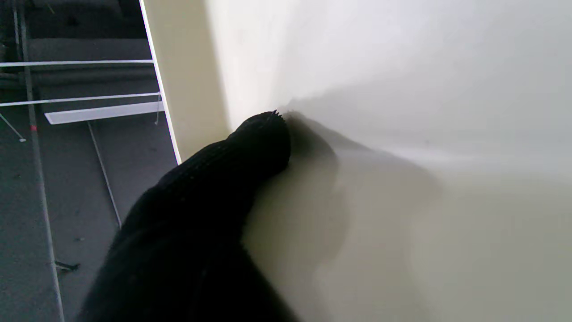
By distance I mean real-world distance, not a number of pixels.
distance the point at 84,59 to the point at 66,240	1.65 metres
distance camera to the point at 111,99	2.36 metres
distance the point at 110,99 to the point at 24,152	0.82 metres
nearest to cam (the point at 66,240|the point at 110,99)	the point at 66,240
the point at 101,201 / the point at 73,183 distance	0.27 metres
the point at 73,183 range from camera	2.16 metres
